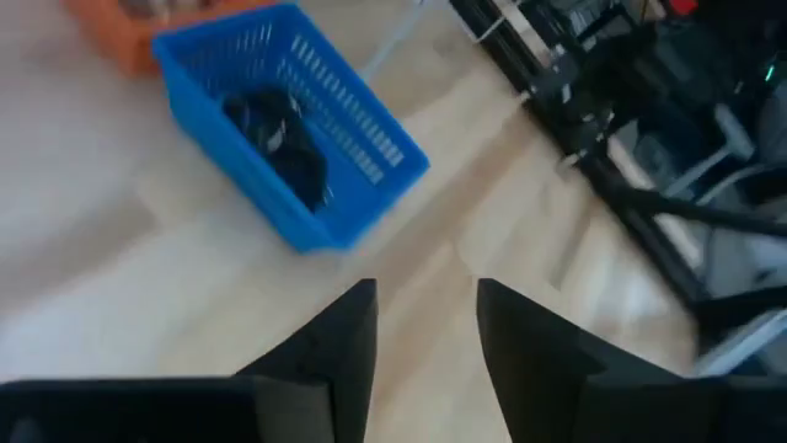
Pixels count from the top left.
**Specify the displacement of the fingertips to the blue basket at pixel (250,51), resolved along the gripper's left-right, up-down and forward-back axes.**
11.3 centimeters to the left, then 7.5 centimeters up, then 20.5 centimeters forward.

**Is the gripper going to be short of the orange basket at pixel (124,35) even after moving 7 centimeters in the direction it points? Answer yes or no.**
Yes.

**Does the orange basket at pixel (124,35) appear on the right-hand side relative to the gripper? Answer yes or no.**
No.

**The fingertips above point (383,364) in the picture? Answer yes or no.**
Yes.

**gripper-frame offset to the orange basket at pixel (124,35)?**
15.9 centimeters to the left, then 8.0 centimeters up, then 14.0 centimeters forward.

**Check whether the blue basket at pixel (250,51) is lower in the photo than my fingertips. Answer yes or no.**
No.

